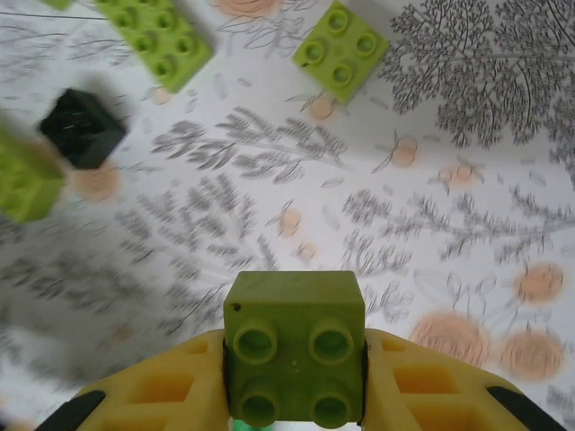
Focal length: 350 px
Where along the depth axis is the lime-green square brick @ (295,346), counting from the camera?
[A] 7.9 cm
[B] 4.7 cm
A
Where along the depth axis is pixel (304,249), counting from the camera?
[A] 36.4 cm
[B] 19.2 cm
B
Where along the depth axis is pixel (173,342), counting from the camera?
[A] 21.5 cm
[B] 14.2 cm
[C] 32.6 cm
A
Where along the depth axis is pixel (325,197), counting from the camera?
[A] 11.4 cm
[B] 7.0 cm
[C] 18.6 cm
C
